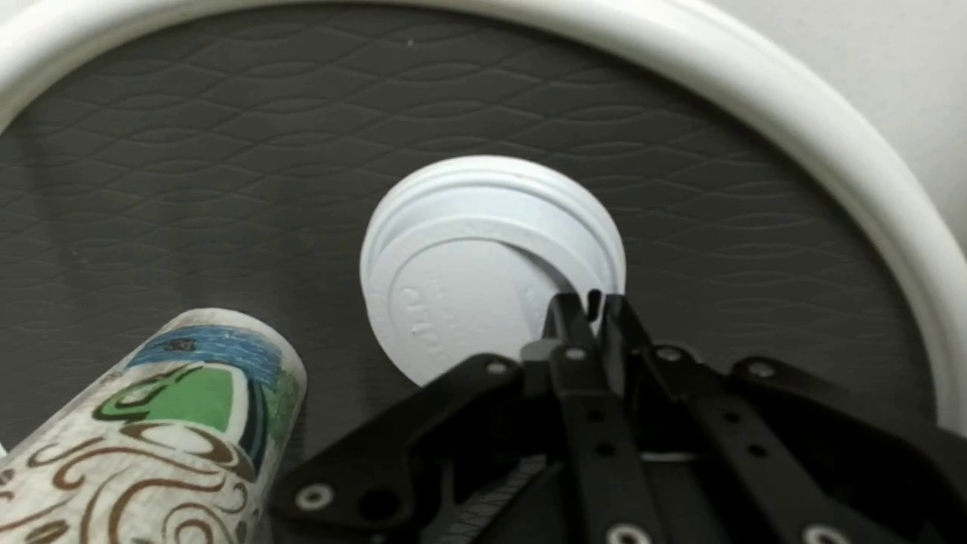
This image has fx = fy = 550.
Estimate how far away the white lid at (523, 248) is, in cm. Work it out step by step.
Real size ≈ 8.0 cm
Edge pixels: (363, 292), (614, 224)
Size in the image = √((614 − 363)² + (292 − 224)²) = 260 px
Distance from the camera = focal length × real size / size in the image = 550 × 8.0 / 260 = 16.9 cm
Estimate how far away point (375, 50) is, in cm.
15.6
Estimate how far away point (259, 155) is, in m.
0.179
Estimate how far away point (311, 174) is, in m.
0.180
